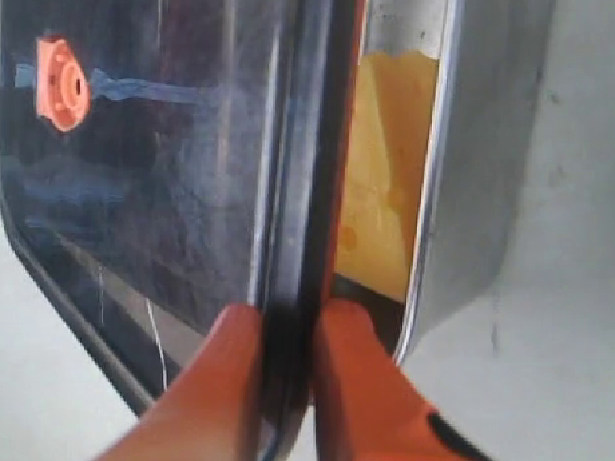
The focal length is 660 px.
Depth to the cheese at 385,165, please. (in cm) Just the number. 17.3
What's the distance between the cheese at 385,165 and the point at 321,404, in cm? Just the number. 8.0
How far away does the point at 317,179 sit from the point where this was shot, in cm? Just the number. 11.1
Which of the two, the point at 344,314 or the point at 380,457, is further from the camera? point at 344,314
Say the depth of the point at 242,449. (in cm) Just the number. 8.8
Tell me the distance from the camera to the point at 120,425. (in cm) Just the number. 42.3
